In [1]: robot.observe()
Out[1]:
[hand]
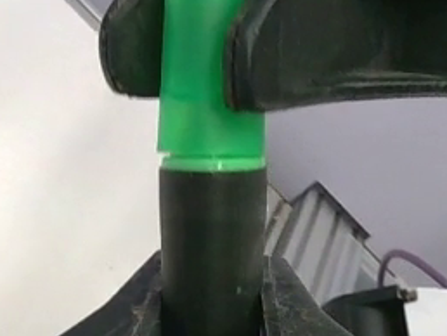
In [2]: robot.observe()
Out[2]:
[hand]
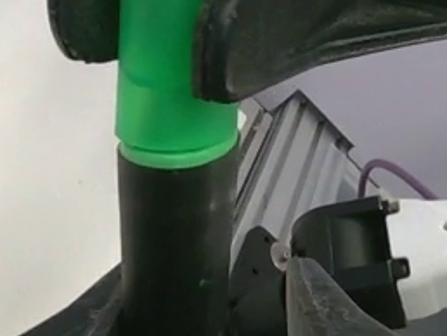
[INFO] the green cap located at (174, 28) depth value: 90mm
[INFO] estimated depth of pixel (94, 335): 97mm
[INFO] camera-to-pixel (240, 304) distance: 497mm
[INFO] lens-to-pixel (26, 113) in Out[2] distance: 480mm
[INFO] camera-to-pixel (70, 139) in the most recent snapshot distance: 496mm
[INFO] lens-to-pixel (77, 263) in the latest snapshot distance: 444mm
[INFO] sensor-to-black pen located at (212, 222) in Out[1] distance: 109mm
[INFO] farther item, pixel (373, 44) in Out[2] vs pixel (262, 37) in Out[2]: pixel (373, 44) in Out[2]
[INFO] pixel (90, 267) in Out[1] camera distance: 488mm
